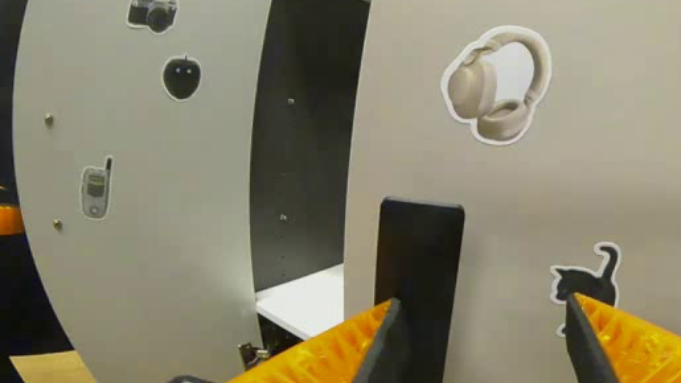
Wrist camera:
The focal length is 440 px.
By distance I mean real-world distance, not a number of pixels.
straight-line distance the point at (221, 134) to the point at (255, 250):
17.2cm
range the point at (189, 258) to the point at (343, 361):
36.6cm
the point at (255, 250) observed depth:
52.2cm
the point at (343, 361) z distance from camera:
12.1cm
